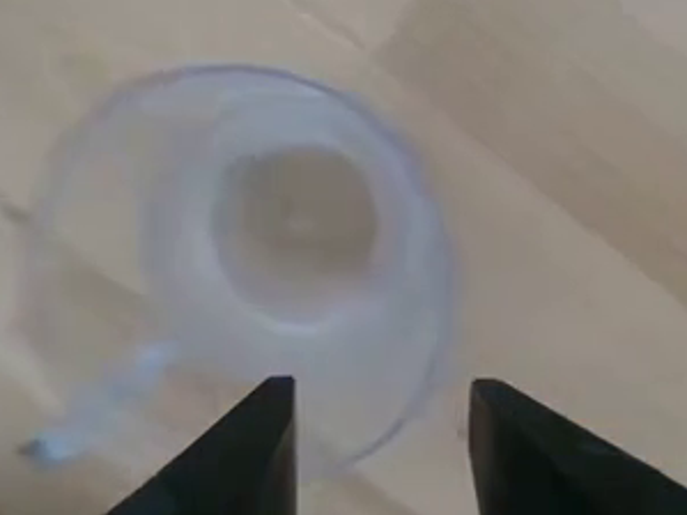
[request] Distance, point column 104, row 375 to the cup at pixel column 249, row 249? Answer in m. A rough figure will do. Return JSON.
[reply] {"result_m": 0.06}
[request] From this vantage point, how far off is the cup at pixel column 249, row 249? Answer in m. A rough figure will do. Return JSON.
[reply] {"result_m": 0.21}
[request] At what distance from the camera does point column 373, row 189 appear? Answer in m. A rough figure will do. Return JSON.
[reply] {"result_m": 0.20}
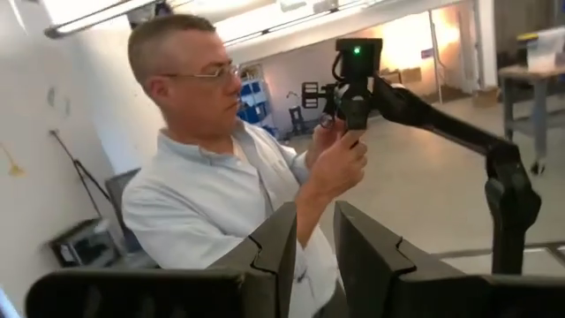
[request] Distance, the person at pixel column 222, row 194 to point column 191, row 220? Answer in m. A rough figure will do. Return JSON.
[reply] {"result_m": 0.07}
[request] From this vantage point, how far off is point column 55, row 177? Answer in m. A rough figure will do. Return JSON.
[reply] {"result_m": 2.50}
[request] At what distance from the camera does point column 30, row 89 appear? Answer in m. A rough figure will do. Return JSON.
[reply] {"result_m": 2.32}
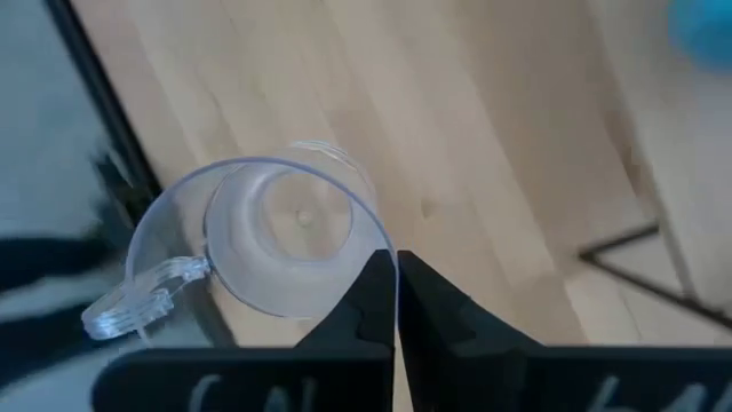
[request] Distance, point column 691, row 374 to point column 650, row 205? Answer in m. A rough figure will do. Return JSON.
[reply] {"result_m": 0.38}
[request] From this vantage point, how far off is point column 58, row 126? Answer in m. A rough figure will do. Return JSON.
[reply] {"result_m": 0.95}
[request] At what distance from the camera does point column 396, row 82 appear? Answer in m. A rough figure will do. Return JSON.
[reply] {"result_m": 0.36}
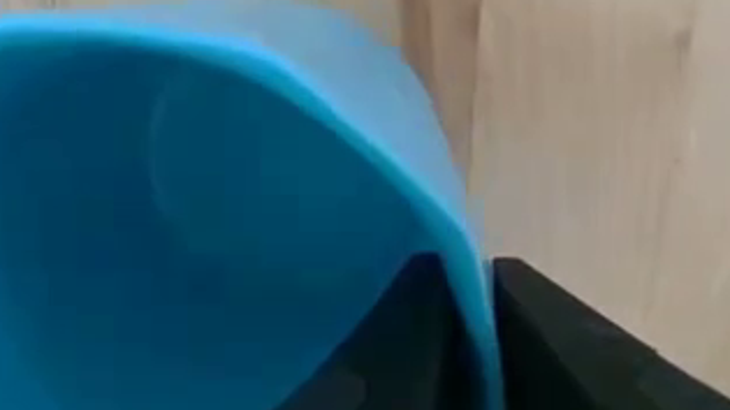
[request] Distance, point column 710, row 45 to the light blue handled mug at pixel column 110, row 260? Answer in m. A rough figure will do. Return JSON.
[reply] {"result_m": 0.13}
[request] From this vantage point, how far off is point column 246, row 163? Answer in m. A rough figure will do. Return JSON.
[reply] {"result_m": 0.16}
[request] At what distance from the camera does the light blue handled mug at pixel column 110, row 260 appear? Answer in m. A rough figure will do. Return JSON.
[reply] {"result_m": 0.15}
